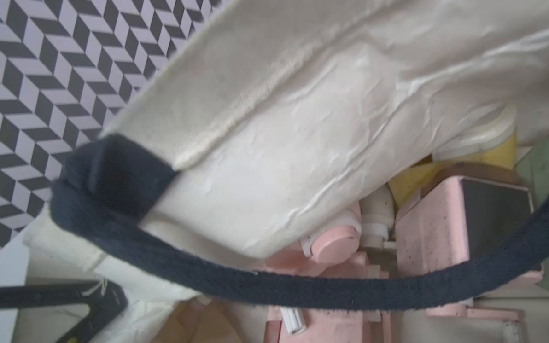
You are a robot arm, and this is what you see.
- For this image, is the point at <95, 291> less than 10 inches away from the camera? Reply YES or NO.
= YES
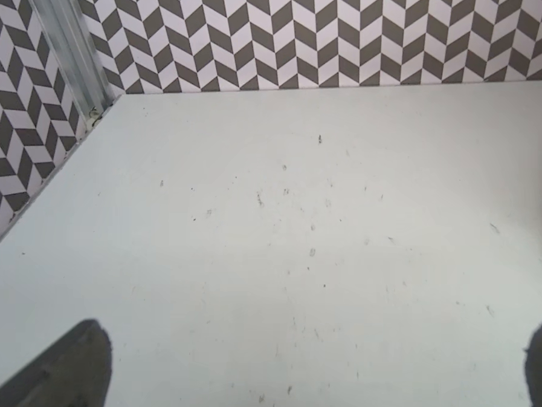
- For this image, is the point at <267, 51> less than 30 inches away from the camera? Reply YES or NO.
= YES
